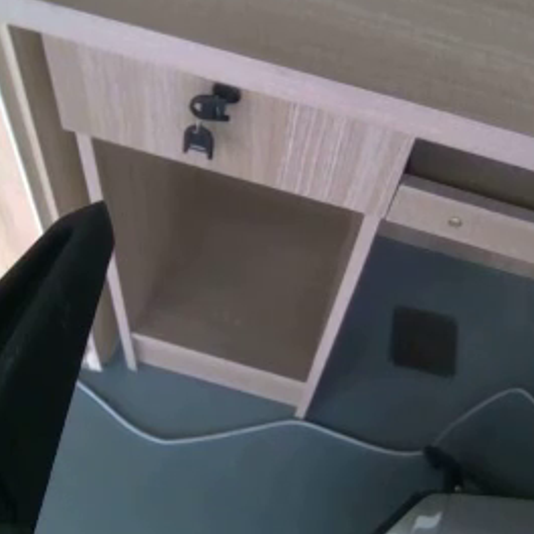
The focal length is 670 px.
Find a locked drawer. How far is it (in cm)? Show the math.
Position in the image: (290, 146)
Edges: (53, 80), (400, 176)
Apparent size = √((400 − 53)² + (176 − 80)²) = 360 px
Physical size ≈ 26.1 cm
Distance from the camera = focal length × physical size ÷ apparent size = 670 × 26.1 ÷ 360 = 48.6 cm
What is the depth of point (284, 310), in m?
0.871
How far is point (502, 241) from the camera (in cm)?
51.3
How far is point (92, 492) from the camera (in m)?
0.799
